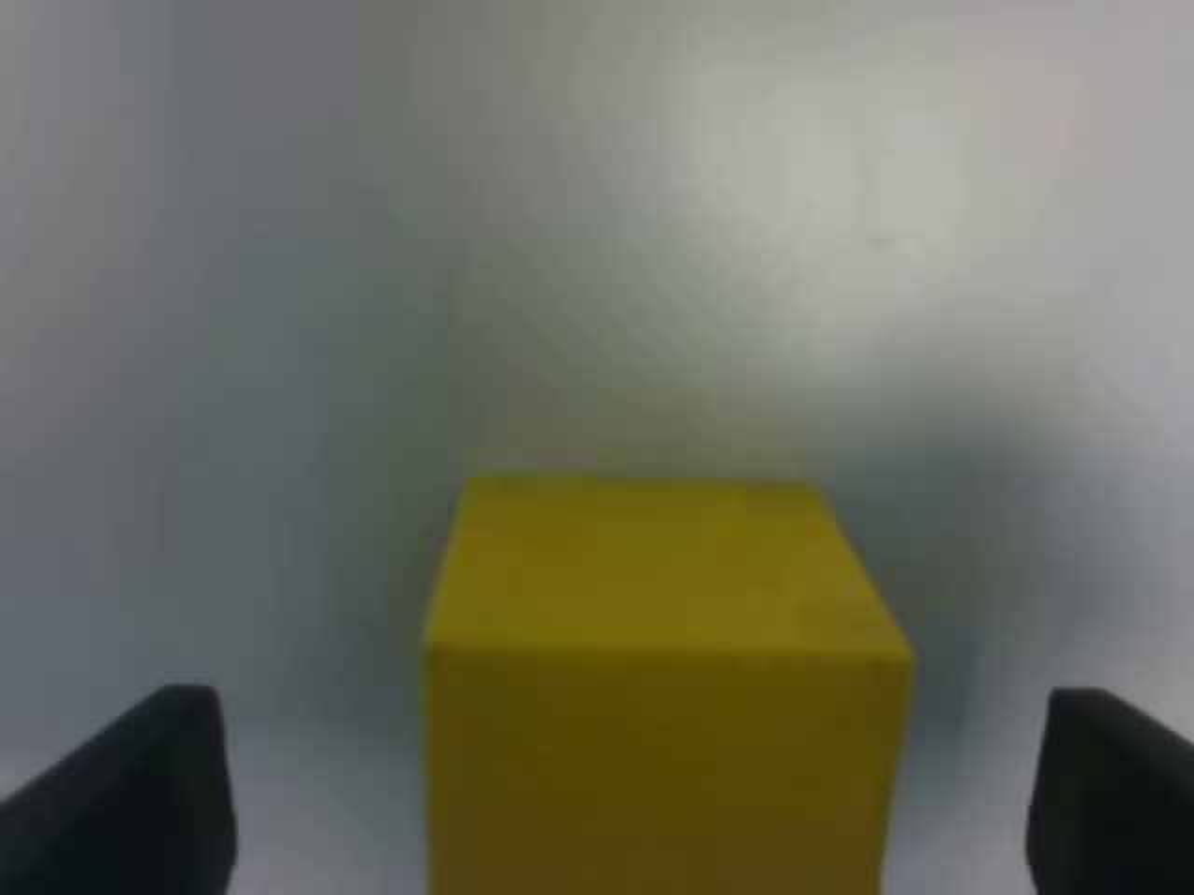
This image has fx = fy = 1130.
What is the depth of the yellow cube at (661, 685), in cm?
9.6
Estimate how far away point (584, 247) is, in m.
0.117
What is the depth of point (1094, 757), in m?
0.108
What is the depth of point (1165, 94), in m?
0.114
